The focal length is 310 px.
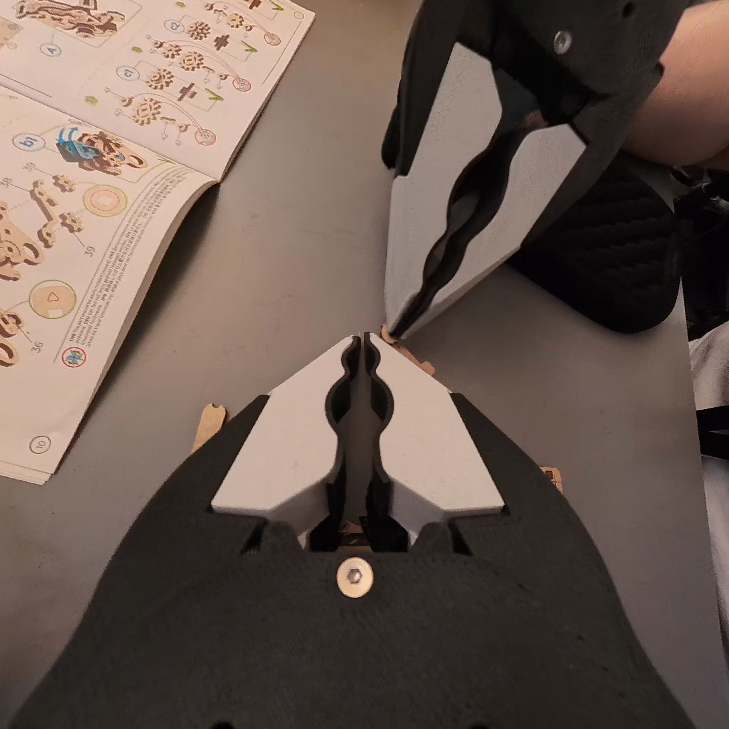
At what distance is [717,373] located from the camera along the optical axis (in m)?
0.230

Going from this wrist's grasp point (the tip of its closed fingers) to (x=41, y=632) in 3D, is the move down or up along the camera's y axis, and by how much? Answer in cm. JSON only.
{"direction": "down", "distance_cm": 10.3}

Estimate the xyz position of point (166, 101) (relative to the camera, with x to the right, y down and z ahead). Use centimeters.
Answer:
(-10.3, -13.6, 15.8)

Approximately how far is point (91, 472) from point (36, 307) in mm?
65

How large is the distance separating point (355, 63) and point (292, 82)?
0.052 metres

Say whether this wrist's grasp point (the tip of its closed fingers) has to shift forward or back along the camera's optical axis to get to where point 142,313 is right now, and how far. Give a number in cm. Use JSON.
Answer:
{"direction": "back", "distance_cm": 1.9}

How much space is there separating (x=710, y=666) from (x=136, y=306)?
33.7 cm

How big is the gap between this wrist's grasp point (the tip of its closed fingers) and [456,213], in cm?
8.2

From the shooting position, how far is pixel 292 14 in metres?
0.199

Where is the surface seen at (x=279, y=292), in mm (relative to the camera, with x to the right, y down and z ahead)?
(-42, -36, 153)

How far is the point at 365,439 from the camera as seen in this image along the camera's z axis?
14.6 centimetres

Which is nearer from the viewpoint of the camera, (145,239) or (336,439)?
(336,439)

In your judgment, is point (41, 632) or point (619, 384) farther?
point (619, 384)

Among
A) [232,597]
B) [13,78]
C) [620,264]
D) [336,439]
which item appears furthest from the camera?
[620,264]

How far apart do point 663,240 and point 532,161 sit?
175 mm

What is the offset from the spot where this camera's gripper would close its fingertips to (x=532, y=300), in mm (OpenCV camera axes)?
(108, -27, 43)

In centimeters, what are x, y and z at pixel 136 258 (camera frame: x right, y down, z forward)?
(-9.3, -4.3, 12.4)

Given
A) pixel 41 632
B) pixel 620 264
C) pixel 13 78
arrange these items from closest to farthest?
pixel 41 632, pixel 13 78, pixel 620 264

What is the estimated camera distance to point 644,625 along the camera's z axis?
15.9 centimetres

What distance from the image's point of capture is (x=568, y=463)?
172 mm

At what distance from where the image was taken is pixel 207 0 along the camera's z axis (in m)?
0.184

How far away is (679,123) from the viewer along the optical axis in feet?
0.751

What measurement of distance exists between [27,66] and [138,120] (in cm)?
5.0

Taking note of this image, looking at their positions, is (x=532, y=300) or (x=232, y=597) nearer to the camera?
(x=232, y=597)

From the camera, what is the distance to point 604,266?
0.191 metres

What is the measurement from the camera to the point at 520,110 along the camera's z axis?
12.0 centimetres

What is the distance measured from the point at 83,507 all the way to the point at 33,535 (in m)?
0.015
